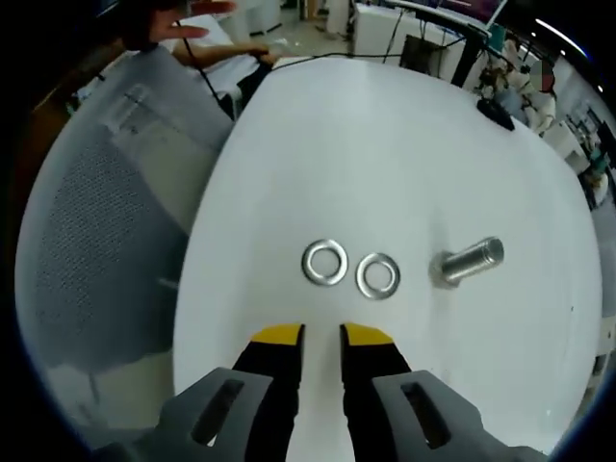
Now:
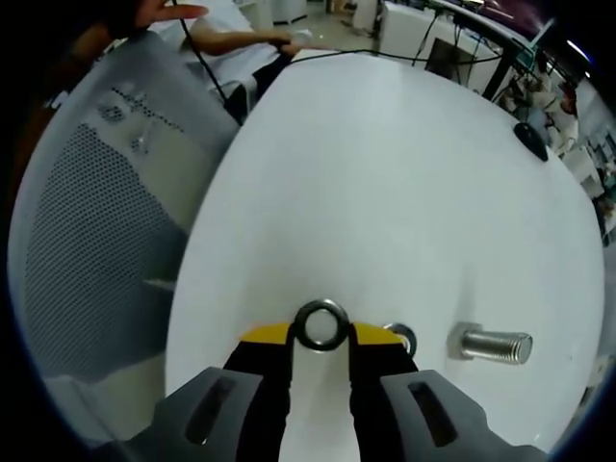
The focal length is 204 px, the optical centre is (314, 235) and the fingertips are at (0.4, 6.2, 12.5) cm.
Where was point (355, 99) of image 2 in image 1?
[330, 95]
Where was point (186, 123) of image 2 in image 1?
[189, 128]
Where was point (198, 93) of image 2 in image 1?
[201, 99]
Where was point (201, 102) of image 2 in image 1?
[203, 107]
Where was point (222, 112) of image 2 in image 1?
[220, 115]
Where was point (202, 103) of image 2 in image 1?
[204, 108]
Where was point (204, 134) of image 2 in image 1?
[205, 134]
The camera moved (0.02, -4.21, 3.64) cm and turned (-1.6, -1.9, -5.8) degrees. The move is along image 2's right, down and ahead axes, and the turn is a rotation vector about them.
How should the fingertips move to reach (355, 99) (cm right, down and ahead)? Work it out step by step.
Same point in image 1: (330, 95)
Lens distortion: too large to triangulate
Estimated depth ≈ 18.8 cm
Right of the camera ≈ 4.5 cm
Down from the camera ≈ -15.1 cm
From the fingertips = (right, down, depth) − fingertips = (4.5, -15.1, 18.8) − (0.4, 6.2, 12.5) = (4.1, -21.3, 6.3) cm
Between the fingers? no
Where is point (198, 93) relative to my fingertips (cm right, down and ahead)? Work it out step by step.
Same point in image 1: (201, 99)
Lens distortion: noticeable, but triangulation still works here
Without the rotation = (201, 99) rotated by (1.6, 1.9, 5.8) degrees = (222, 82)
Parallax in x = 222 − 198 = 24 px
Pixels from centre = 222 − 314 = -92 px
Depth = (focal length × move right − pixels from centre × move ahead) / parallax = (204 × 0.02 − (-92) × 3.64) / 24 = (4.08 − (-334.88)) / 24 = 338.96 / 24 = 14.1 cm
Right of the camera ≈ -11.5 cm
Down from the camera ≈ -14.0 cm
From the fingertips = (right, down, depth) − fingertips = (-11.5, -14.0, 14.1) − (0.4, 6.2, 12.5) = (-11.9, -20.2, 1.6) cm
Between the fingers? no
